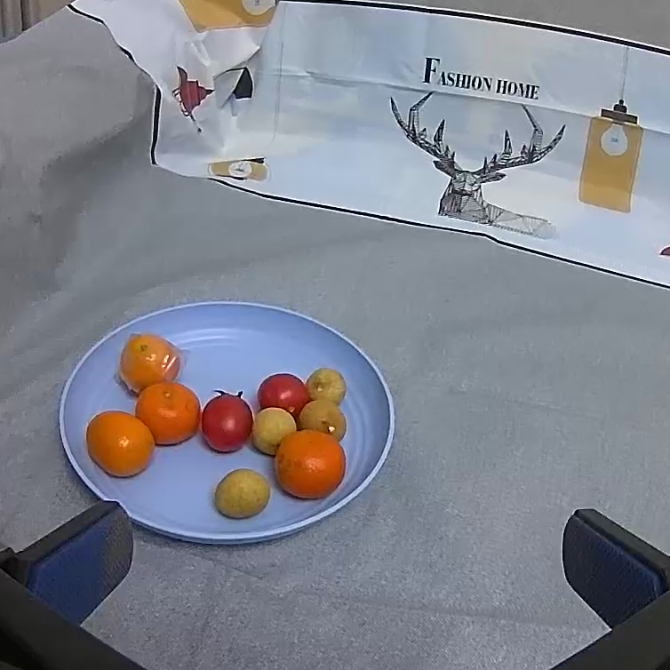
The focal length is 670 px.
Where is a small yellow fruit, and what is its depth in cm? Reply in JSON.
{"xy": [243, 490], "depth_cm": 33.9}
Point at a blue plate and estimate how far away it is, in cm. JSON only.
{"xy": [233, 346], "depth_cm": 44.7}
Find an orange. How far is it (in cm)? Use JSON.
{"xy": [120, 442], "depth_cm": 34.2}
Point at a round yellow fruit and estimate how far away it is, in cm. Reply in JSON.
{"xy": [273, 426], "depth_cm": 37.3}
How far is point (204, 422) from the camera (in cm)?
37.5
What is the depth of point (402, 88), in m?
0.69
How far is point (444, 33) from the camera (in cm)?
65.1
